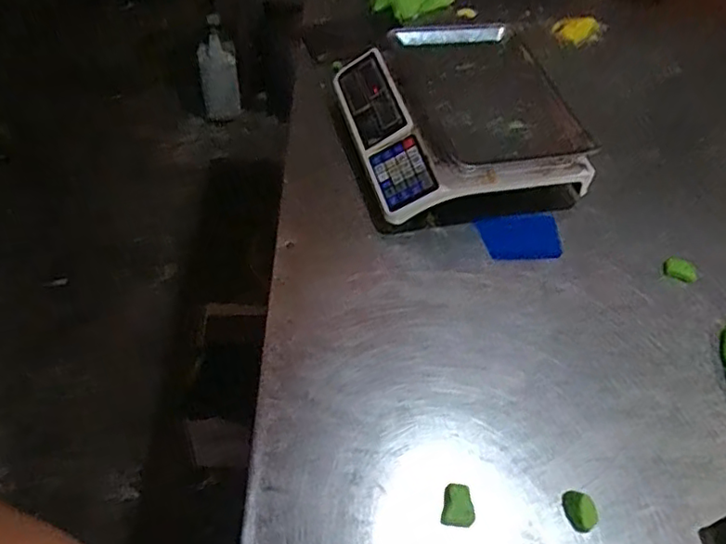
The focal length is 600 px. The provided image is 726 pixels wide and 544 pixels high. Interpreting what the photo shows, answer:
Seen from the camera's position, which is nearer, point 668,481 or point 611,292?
point 668,481

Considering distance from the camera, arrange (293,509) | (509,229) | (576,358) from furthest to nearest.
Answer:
(509,229)
(576,358)
(293,509)

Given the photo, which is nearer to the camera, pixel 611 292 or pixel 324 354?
pixel 324 354

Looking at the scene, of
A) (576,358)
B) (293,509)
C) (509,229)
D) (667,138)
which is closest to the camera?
(293,509)

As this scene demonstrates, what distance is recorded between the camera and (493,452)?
0.693 meters

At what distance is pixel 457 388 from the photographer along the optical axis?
0.734m

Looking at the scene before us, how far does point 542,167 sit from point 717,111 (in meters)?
0.494

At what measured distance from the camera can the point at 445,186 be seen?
82.2 centimetres

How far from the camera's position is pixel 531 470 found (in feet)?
2.263

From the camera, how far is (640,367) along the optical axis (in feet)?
2.571

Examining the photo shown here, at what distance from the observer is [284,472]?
0.664 metres

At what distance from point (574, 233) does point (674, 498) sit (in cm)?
37.8

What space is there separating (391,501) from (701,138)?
866mm

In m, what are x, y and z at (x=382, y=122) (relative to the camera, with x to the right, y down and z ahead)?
(0.029, -0.226, 0.908)

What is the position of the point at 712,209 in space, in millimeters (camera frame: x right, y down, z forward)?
(588, -105, 1014)

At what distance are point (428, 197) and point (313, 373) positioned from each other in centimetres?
28.6

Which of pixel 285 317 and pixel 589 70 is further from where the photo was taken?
pixel 589 70

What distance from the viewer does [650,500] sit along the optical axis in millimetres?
684

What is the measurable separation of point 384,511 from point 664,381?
1.328 feet

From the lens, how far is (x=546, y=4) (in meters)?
1.236

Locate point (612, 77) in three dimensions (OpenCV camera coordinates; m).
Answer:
(0.463, -0.361, 1.120)

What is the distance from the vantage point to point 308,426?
27.56 inches

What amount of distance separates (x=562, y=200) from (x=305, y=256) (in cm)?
39.2
